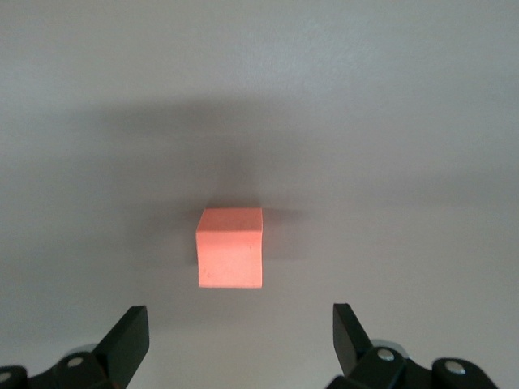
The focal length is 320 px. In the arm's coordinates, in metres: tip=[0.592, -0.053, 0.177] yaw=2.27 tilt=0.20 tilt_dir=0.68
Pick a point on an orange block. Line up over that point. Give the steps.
Orange block: pixel (229, 232)
Where the gripper would land: (249, 199)
Error right in the image ≈ -0.016 m
Error up in the image ≈ -0.011 m
Image right, in the arm's axes = (cos(yaw), sin(yaw)) = (cos(2.27), sin(2.27)) = (-0.644, 0.765)
Image up, in the arm's axes = (-sin(yaw), cos(yaw)) = (-0.765, -0.644)
Move = error right · image right + error up · image up = -0.016 · (-0.644, 0.765) + (-0.011) · (-0.765, -0.644) = (0.019, -0.005) m
New position = tip + move = (0.592, -0.053) + (0.019, -0.005) = (0.611, -0.058) m
Distance to move = √(0.019² + (-0.005)²) = 0.01965 m
Already lined up (within 0.02 m)? 0.01965 < 0.02, so yes
